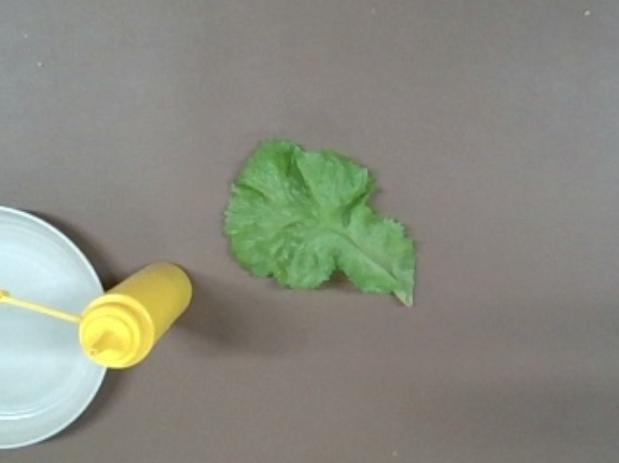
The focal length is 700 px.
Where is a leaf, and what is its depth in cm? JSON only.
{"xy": [301, 223], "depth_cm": 55.1}
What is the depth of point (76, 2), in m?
0.547
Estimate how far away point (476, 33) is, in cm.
54.5
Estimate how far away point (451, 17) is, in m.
0.544
